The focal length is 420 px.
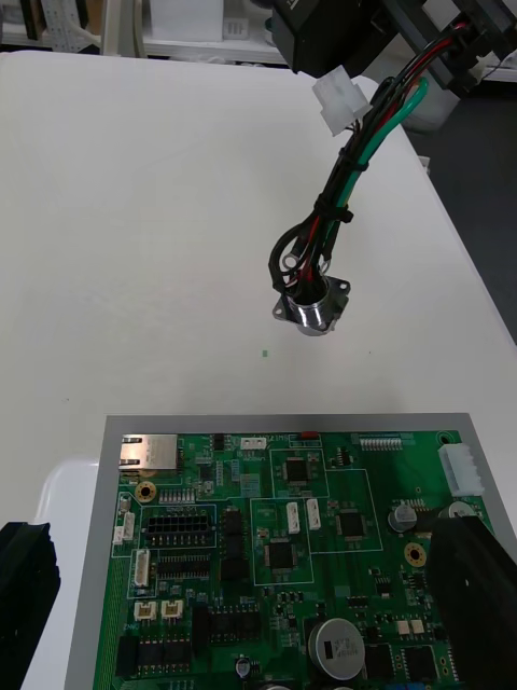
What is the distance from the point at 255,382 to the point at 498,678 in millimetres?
344

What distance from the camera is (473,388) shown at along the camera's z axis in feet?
1.397

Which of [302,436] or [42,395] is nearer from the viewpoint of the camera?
[302,436]

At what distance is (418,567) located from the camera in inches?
7.11

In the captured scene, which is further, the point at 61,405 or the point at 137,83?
the point at 137,83

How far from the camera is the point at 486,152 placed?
7.455 ft

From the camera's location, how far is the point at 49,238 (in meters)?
0.492

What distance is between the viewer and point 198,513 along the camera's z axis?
184 millimetres

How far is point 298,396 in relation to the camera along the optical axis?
41.2 cm

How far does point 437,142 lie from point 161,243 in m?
2.324

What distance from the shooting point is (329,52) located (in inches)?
8.22

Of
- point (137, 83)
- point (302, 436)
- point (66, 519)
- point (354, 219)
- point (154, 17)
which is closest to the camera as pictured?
point (302, 436)

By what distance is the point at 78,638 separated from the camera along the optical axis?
0.506 ft

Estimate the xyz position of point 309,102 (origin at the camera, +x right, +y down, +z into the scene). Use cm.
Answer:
(9.8, -43.1, 75.2)

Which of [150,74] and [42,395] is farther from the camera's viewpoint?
[150,74]

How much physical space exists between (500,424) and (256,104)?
63.6cm

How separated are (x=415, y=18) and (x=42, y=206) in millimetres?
480

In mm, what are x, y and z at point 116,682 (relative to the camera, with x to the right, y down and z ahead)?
(-49, 121, 148)

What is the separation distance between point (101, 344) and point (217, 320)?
119 millimetres

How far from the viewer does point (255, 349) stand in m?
0.437

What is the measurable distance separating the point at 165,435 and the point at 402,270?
1.362ft

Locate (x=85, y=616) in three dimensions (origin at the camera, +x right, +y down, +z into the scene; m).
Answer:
(-0.064, 0.104, 0.159)

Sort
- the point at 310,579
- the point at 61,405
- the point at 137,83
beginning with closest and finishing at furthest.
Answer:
the point at 310,579 < the point at 61,405 < the point at 137,83
